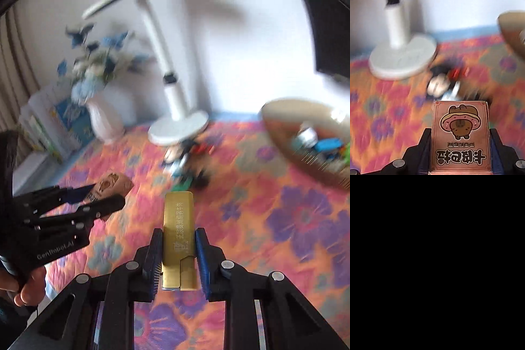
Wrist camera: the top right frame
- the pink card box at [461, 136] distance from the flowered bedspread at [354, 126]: 0.202 m.
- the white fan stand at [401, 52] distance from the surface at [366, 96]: 0.128 m.
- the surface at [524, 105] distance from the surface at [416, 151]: 0.214 m.
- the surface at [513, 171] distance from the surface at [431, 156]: 0.050 m.
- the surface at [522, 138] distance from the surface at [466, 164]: 0.150 m.
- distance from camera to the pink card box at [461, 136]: 0.099 m.
